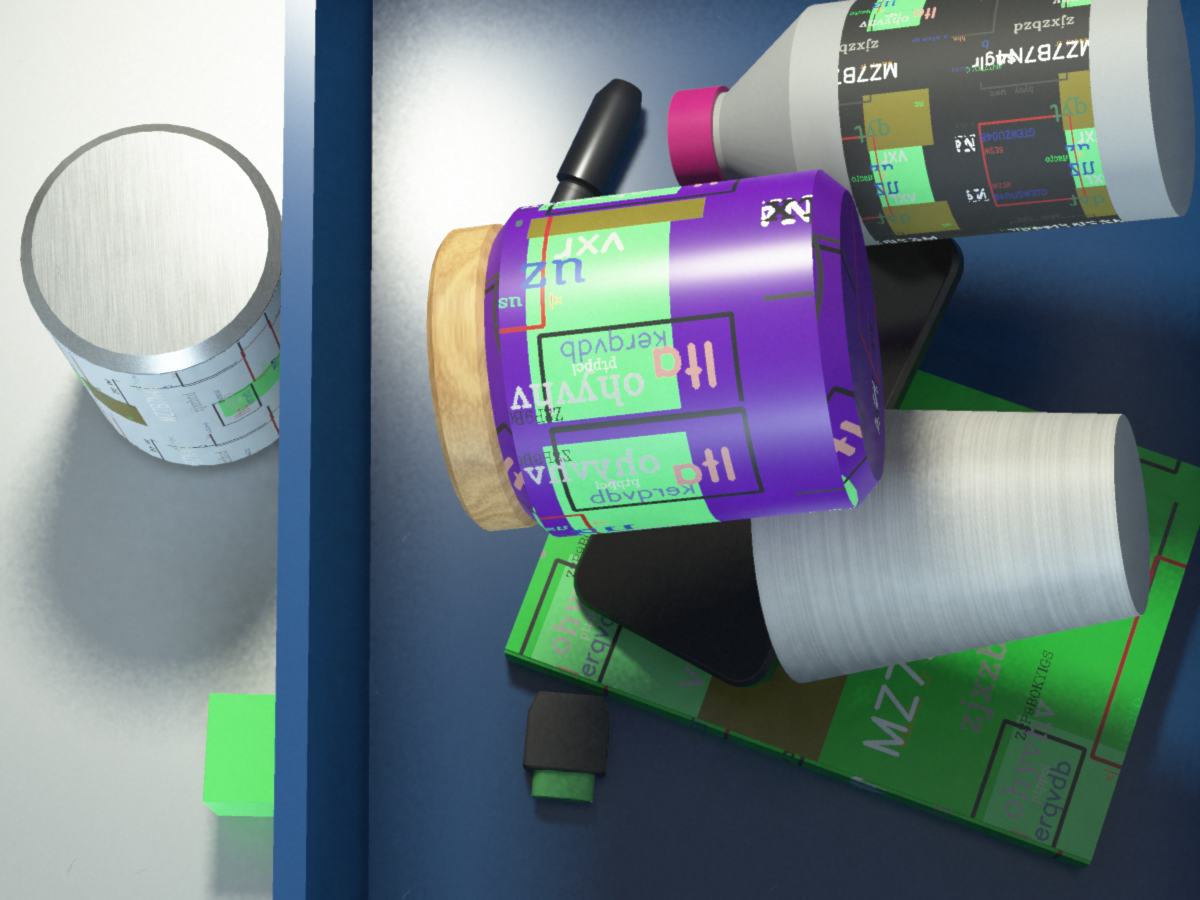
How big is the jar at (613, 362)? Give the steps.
True span ≈ 11.9 cm
Edges: (430, 383), (877, 334)
Apparent span = √((877 - 430)² + (383 - 334)²) = 450 px
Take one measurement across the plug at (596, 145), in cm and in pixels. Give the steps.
True span ≈ 1.6 cm
Edges: (575, 135), (621, 157)
Apparent span = √((621 - 575)² + (157 - 135)²) = 51 px
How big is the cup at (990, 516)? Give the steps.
True span ≈ 10.9 cm
Edges: (755, 563), (1143, 486)
Apparent span = √((1143 - 755)² + (563 - 486)²) = 396 px
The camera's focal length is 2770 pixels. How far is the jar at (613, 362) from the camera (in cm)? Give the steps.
Distance = focal length · true span / apparent span = 2770 · 11.9 / 450 = 73.3 cm
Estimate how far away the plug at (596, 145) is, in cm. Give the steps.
Distance = focal length · true span / apparent span = 2770 · 1.6 / 51 = 86.9 cm
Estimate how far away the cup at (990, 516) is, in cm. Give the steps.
Distance = focal length · true span / apparent span = 2770 · 10.9 / 396 = 76.2 cm
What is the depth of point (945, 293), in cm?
79.5
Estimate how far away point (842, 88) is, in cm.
74.6
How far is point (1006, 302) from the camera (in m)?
0.876
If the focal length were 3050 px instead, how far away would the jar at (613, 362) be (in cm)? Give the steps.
Distance = focal length · true span / apparent span = 3050 · 11.9 / 450 = 80.7 cm
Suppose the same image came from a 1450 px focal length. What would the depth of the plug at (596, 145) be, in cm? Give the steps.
Distance = focal length · true span / apparent span = 1450 · 1.6 / 51 = 45.5 cm
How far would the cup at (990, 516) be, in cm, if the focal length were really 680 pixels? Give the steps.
Distance = focal length · true span / apparent span = 680 · 10.9 / 396 = 18.7 cm
